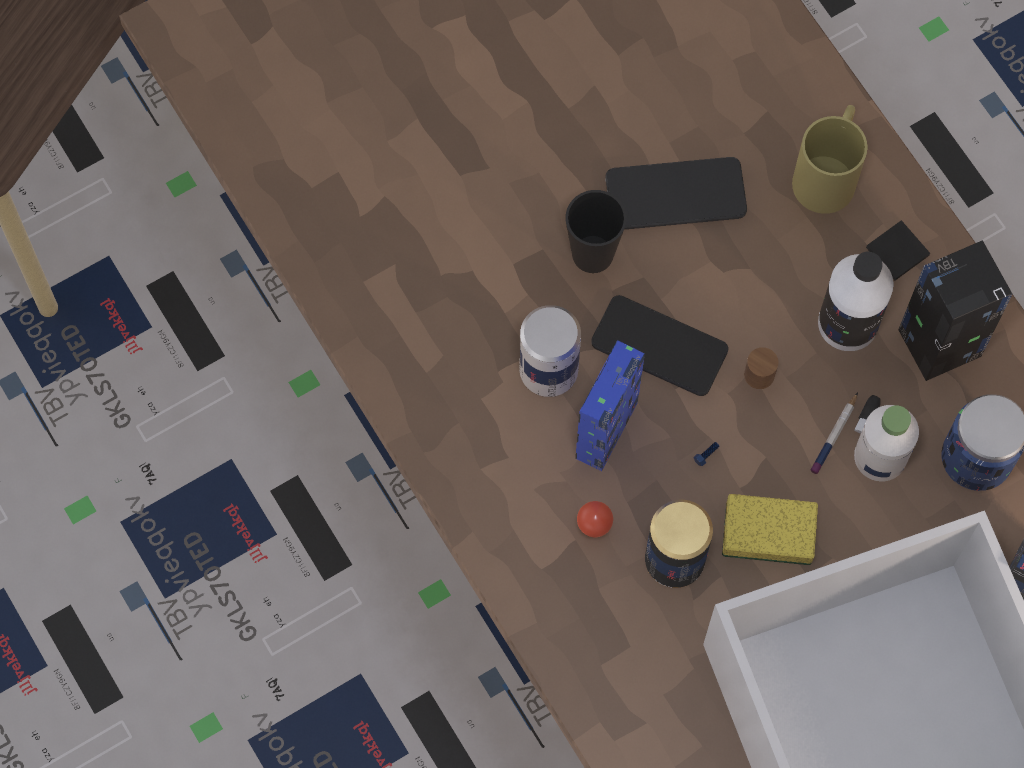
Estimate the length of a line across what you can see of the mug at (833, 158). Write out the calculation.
Physical span ≈ 7.3 cm
Edges: (800, 149), (862, 166)
Apparent span = √((862 - 800)² + (166 - 149)²) = 64 px
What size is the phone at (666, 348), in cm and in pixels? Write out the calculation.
Physical span ≈ 14.3 cm
Edges: (601, 319), (717, 371)
Apparent span = √((717 - 601)² + (371 - 319)²) = 127 px
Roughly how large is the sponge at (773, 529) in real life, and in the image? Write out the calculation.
Physical span ≈ 10.0 cm
Edges: (724, 524), (815, 534)
Apparent span = √((815 - 724)² + (534 - 524)²) = 92 px
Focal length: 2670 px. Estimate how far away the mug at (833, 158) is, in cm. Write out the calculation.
Depth = focal length · physical span / apparent span = 2670 · 7.3 / 64 = 304.5 cm
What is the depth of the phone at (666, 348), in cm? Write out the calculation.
Depth = focal length · physical span / apparent span = 2670 · 14.3 / 127 = 300.6 cm
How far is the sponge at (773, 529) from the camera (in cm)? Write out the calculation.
Depth = focal length · physical span / apparent span = 2670 · 10.0 / 92 = 290.2 cm
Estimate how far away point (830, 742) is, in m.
2.862
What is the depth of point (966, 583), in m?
2.901
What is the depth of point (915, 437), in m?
2.880
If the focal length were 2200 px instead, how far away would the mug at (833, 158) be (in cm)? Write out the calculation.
Depth = focal length · physical span / apparent span = 2200 · 7.3 / 64 = 250.9 cm
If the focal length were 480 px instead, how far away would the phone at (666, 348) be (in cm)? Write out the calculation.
Depth = focal length · physical span / apparent span = 480 · 14.3 / 127 = 54.0 cm
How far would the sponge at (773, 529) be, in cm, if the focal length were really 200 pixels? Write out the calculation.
Depth = focal length · physical span / apparent span = 200 · 10.0 / 92 = 21.7 cm
